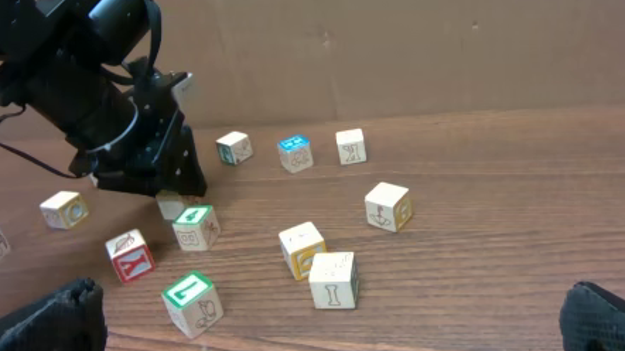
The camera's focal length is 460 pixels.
Against the yellow-sided cube at (301, 238), is the green-faced cube at (195, 227) positioned right or left in this shot?
1: right
2: left
Answer:
2
Would you say the green-faced cube at (195, 227) is narrower than 9 cm?
1: No
2: Yes
Answer:
2
